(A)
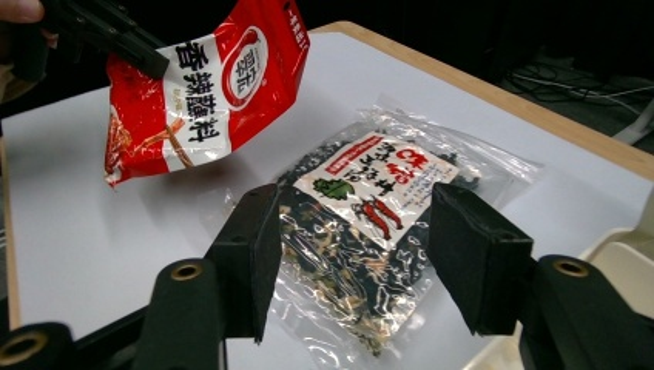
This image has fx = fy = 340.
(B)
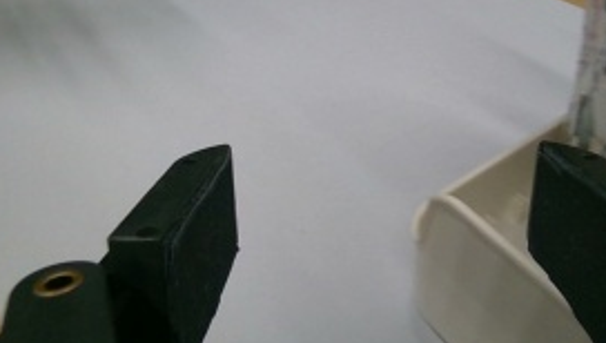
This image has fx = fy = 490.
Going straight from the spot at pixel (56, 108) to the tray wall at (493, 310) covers 32 centimetres.
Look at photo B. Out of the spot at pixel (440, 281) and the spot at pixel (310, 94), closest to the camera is the spot at pixel (440, 281).
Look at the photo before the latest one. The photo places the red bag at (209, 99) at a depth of 29 centimetres.
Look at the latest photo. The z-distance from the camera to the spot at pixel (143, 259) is 7 centimetres.
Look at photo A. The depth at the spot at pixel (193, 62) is 29 centimetres.
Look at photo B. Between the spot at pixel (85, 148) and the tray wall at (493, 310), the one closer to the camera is the tray wall at (493, 310).
